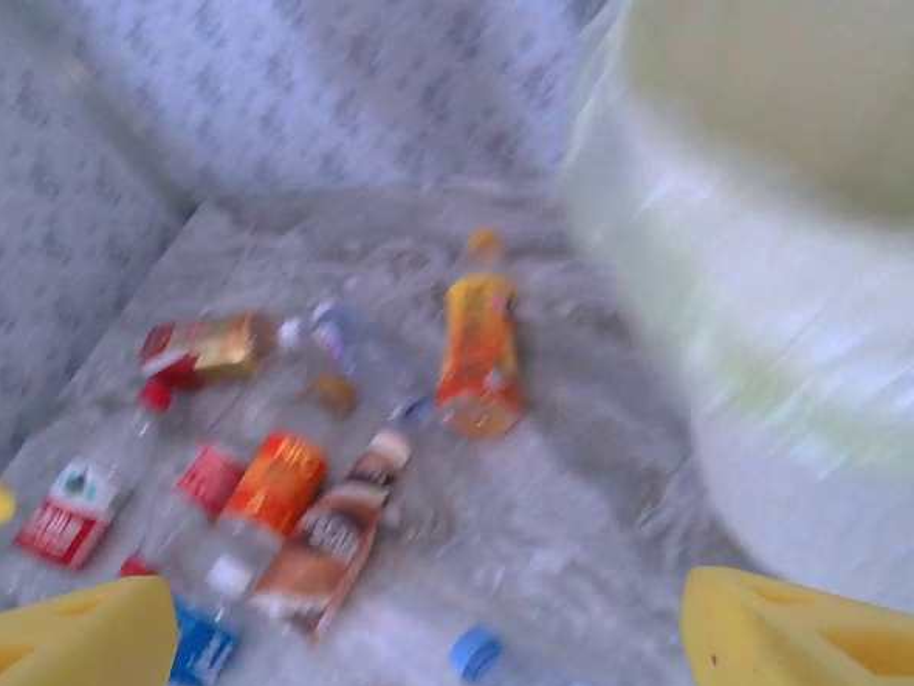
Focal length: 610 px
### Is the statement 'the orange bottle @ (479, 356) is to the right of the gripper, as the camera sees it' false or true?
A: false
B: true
B

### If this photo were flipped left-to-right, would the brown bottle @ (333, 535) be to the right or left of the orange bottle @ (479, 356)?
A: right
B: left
A

